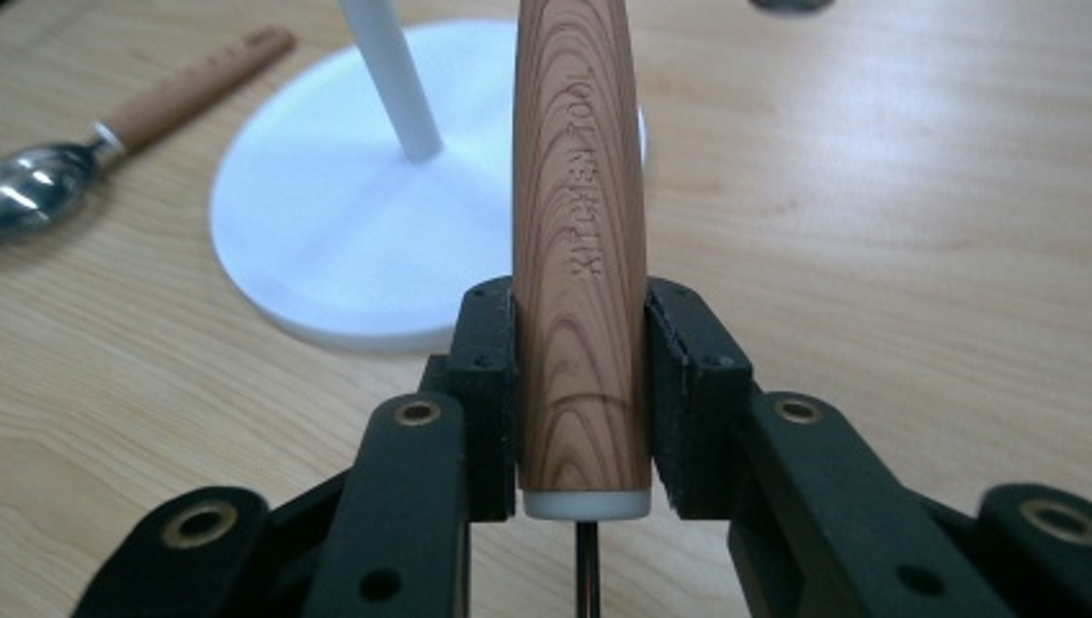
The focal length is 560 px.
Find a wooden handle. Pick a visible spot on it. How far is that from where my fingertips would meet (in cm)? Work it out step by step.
Where the fingertips would meet: at (588, 341), depth ≈ 11.2 cm
Wooden handle: at (578, 258), depth ≈ 9.3 cm
Ahead = object depth - fingertip depth = 9.3 - 11.2 = -1.9 cm
Right of the fingertips ≈ -0.3 cm
Down from the fingertips ≈ -1.5 cm
Distance = √(ahead² + right² + down²) = √((-1.9)² + (-0.3)² + (-1.5)²) = 2.4 cm
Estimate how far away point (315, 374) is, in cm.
22.0
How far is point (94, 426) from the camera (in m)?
0.219
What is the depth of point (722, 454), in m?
0.079
